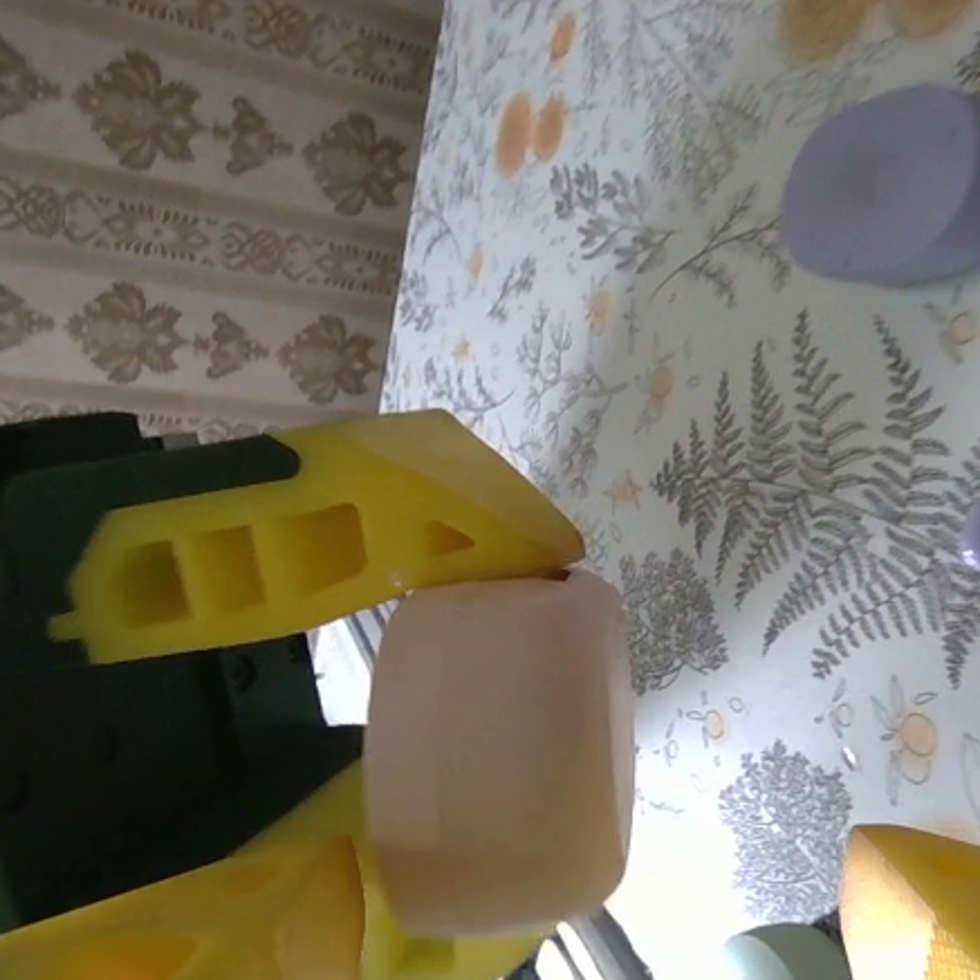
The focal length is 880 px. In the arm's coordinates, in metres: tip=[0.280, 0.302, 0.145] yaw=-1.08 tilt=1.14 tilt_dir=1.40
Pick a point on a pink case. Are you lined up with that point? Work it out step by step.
Pink case: pixel (501, 752)
Going straight down, the gripper lands at: (602, 871)
Offset right in the picture ≈ -0.001 m
Offset up in the picture ≈ 0.013 m
Picture right, in the arm's axes = (cos(yaw), sin(yaw)) = (cos(-1.08), sin(-1.08)) = (0.471, -0.882)
Picture up, in the arm's axes = (-sin(yaw), cos(yaw)) = (0.882, 0.471)
Move = offset right × picture right + offset up × picture up = -0.001 × (0.471, -0.882) + 0.013 × (0.882, 0.471) = (0.011, 0.007) m
New position = tip + move = (0.280, 0.302) + (0.011, 0.007) = (0.291, 0.309) m
Distance to move = √(0.011² + 0.007²) = 0.013 m
Lined up (within 0.02 m)? 0.013 < 0.02, so yes
